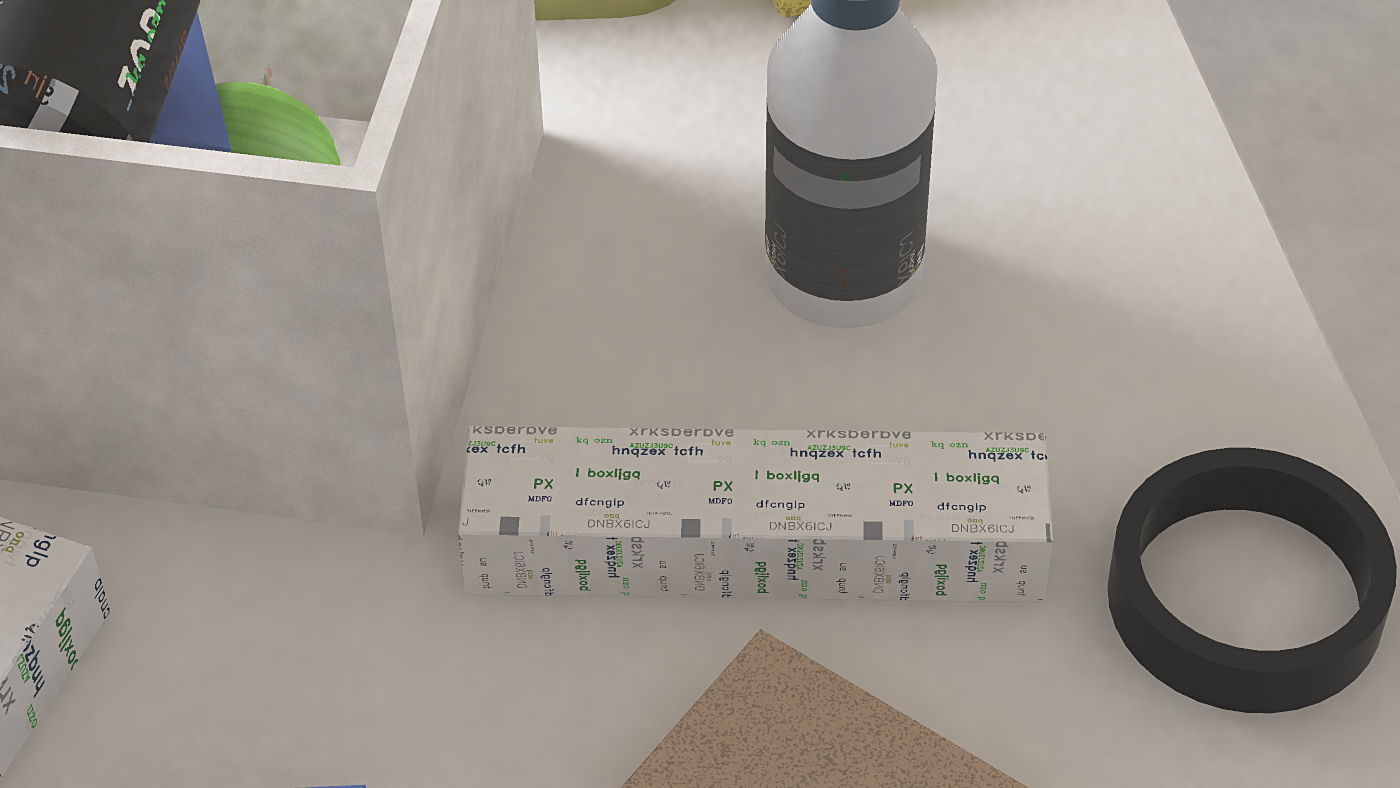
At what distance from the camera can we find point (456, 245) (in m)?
0.973

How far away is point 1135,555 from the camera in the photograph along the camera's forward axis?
94.1cm

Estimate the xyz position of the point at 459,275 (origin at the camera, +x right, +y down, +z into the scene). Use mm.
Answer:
(-83, -41, 984)

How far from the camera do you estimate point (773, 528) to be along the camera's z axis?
93.7cm

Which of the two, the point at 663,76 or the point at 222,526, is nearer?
the point at 222,526

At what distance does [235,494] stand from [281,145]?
121 mm

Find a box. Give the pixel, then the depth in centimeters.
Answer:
[756,513], 94.1 centimeters

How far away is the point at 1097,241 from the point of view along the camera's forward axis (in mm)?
1066

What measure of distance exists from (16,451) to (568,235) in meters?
0.221

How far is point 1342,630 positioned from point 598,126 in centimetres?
35.9

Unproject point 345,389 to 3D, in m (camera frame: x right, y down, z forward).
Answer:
(-0.115, -0.001, 0.925)

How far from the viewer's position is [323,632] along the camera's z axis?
95.4 cm

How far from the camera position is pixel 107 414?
0.958 meters

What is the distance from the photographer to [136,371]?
93.7cm

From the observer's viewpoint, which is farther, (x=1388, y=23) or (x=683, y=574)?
(x=1388, y=23)

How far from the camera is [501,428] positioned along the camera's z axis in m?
0.965

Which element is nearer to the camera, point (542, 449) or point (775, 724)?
point (775, 724)

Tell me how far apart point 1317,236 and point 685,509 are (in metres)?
1.218
